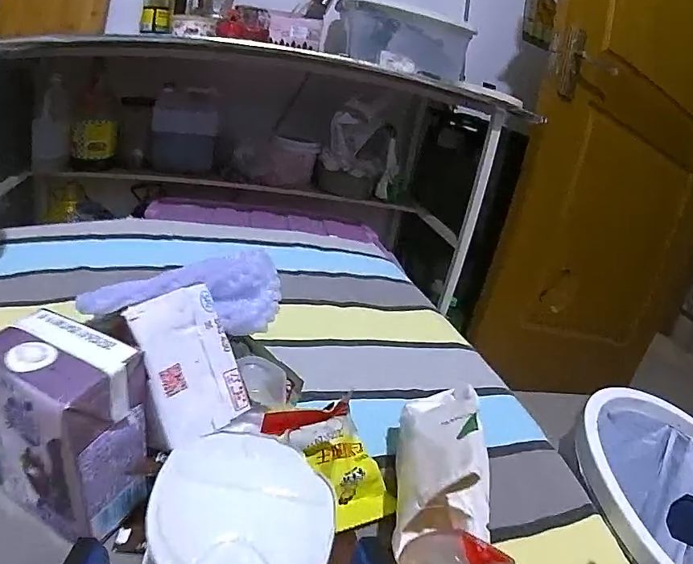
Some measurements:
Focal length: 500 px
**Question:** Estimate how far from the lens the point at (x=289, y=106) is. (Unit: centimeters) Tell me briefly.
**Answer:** Looks like 130.4 cm.

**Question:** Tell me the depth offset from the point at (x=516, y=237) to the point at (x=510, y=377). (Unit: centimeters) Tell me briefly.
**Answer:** 20.9 cm farther.

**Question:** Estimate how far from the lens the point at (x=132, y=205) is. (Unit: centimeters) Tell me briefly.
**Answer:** Roughly 121.2 cm from the viewpoint.

